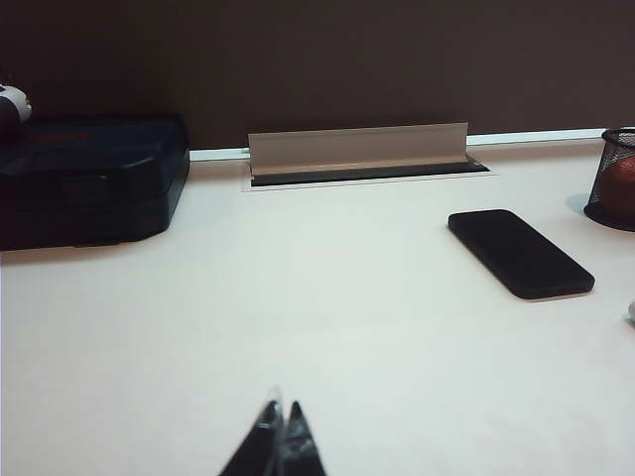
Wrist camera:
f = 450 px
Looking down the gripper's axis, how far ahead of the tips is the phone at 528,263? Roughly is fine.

308 millimetres

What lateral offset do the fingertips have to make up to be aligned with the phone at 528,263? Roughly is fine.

right: 202 millimetres

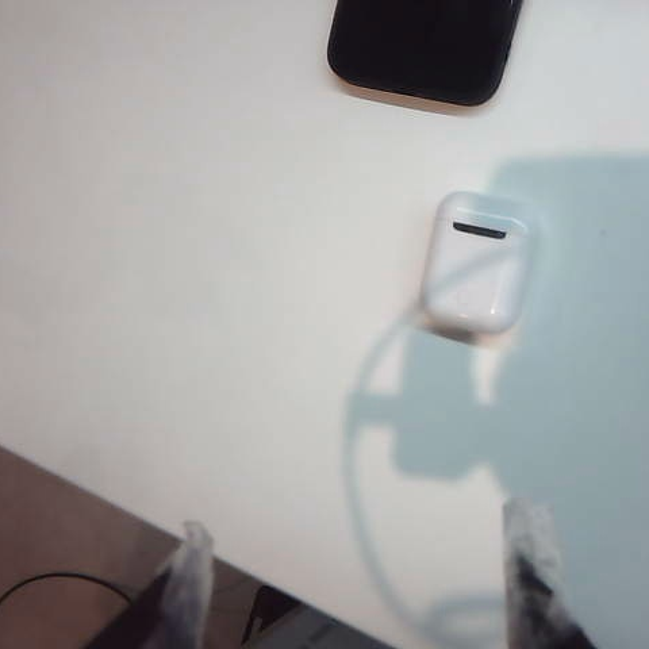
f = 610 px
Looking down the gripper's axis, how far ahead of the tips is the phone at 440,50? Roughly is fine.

226 millimetres

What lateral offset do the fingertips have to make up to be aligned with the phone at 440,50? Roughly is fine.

right: 17 millimetres

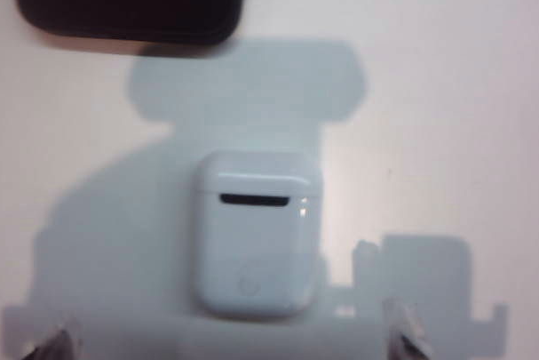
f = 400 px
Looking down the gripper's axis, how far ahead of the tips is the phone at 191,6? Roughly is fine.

86 millimetres

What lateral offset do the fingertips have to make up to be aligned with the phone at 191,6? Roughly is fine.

left: 18 millimetres

